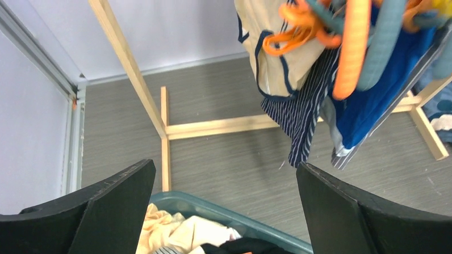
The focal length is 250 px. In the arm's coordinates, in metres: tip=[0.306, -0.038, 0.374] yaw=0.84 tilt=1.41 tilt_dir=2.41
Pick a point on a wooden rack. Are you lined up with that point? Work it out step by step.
Wooden rack: at (214, 126)
Spot straight below the gripper: (228, 240)
Offset right in the picture ≈ -0.029 m
Offset up in the picture ≈ 0.240 m
Picture right, in the arm's axes = (cos(yaw), sin(yaw)) = (cos(0.84), sin(0.84)) = (0.667, 0.745)
Picture up, in the arm's axes = (-sin(yaw), cos(yaw)) = (-0.745, 0.667)
Move = offset right × picture right + offset up × picture up = -0.029 × (0.667, 0.745) + 0.240 × (-0.745, 0.667) = (-0.198, 0.138) m
Target = tip + move = (0.306, -0.038) + (-0.198, 0.138) = (0.108, 0.100) m
Distance to move = √((-0.198)² + 0.138²) = 0.241 m
Lined up (within 0.02 m)? 0.241 ≥ 0.02, so no
